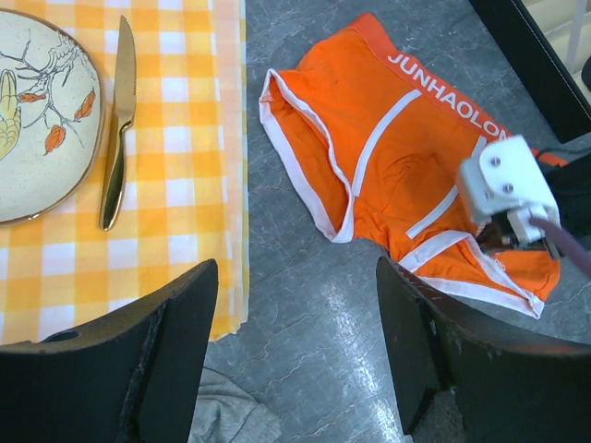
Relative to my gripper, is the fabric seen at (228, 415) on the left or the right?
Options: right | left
left
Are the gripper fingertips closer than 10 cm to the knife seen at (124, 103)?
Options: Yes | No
No
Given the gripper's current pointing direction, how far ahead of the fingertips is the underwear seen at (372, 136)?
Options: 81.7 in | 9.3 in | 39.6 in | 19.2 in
9.3 in
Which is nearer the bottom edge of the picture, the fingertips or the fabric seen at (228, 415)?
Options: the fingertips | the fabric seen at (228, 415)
the fabric seen at (228, 415)
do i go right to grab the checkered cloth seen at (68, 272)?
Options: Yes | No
No
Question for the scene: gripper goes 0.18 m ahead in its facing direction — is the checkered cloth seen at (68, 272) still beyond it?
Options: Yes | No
No
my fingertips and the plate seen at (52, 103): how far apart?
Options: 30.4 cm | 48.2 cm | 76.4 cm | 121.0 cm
30.4 cm
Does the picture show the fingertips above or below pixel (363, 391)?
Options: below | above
above
